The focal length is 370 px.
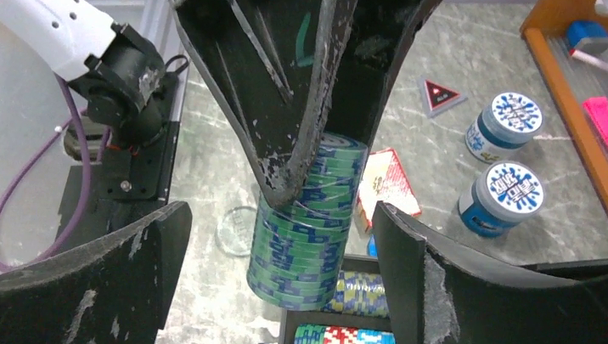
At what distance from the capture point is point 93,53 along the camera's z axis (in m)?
0.337

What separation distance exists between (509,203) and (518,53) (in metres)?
0.322

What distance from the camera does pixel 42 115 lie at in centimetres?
49.0

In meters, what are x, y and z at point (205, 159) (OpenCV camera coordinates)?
(-0.126, -0.017, 0.471)

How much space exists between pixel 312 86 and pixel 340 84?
0.052m

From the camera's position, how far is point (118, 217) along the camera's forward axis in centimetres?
42.6

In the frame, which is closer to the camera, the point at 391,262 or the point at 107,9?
the point at 391,262

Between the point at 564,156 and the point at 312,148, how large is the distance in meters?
0.502

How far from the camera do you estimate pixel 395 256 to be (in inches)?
4.59

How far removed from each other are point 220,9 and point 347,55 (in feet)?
0.196

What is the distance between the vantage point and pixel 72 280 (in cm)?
7.3

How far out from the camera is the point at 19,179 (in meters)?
0.443

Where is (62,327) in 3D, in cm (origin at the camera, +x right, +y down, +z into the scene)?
(-4.5, 2.9, 6.8)

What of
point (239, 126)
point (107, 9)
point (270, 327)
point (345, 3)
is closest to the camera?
point (345, 3)

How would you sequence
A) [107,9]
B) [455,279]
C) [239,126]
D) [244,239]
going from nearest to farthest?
[455,279], [239,126], [244,239], [107,9]

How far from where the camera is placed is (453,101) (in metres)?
0.523

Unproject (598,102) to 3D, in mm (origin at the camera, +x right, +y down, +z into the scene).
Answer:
(393, -93, 494)

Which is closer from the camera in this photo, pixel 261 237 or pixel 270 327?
pixel 261 237

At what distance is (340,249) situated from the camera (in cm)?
15.0

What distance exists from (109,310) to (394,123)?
466 millimetres

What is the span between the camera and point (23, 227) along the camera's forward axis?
16.35 inches

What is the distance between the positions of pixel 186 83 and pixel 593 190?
0.561m

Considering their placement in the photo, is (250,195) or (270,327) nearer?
(270,327)
